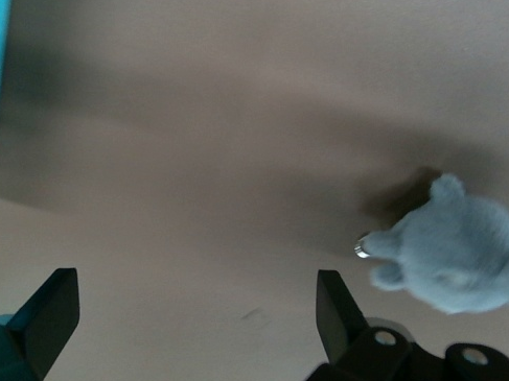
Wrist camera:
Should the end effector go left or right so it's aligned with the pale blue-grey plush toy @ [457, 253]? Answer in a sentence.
Compared with the jaws, the pale blue-grey plush toy @ [457, 253] is off to the right.

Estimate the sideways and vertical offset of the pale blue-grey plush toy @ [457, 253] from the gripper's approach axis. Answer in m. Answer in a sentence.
Aligning the claw with the pale blue-grey plush toy @ [457, 253] in the gripper's own frame takes 0.177 metres to the right and 0.029 metres down.

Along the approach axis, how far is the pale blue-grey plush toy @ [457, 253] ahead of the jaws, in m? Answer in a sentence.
The approach-axis offset between the TCP and the pale blue-grey plush toy @ [457, 253] is 0.119 metres.

